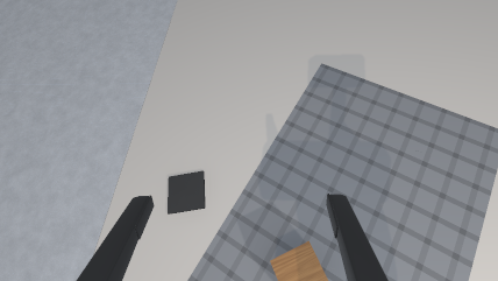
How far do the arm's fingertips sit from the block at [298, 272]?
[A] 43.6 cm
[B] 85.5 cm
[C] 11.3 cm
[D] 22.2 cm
[D]
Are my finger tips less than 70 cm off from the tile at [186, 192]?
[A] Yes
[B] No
[A]
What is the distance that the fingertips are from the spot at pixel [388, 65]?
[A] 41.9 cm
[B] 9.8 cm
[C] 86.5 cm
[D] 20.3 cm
[A]
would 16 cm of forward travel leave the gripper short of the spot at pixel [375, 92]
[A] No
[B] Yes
[B]
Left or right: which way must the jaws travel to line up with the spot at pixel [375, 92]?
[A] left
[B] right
[B]
